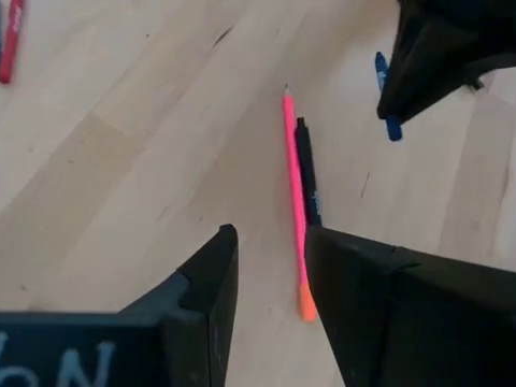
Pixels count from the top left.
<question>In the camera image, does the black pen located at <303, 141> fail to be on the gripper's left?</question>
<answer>yes</answer>
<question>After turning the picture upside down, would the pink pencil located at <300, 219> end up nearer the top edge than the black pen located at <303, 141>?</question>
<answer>yes</answer>
